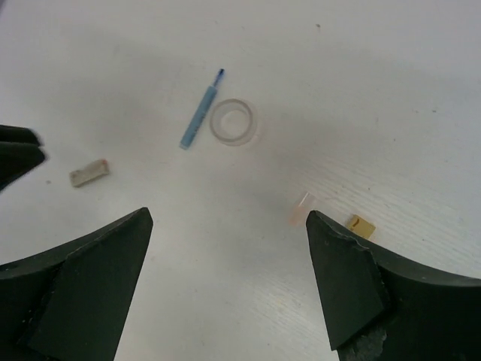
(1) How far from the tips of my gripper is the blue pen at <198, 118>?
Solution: 0.227 m.
